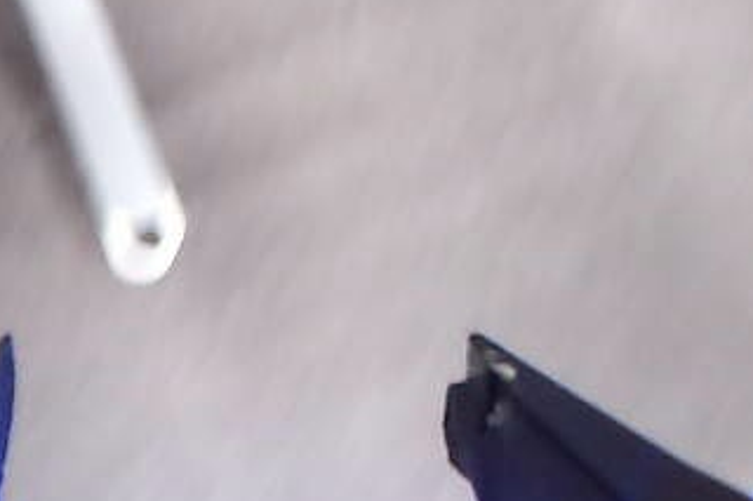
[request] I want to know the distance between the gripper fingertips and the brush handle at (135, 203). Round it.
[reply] around 18 cm
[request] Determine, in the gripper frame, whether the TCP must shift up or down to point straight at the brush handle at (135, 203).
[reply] down
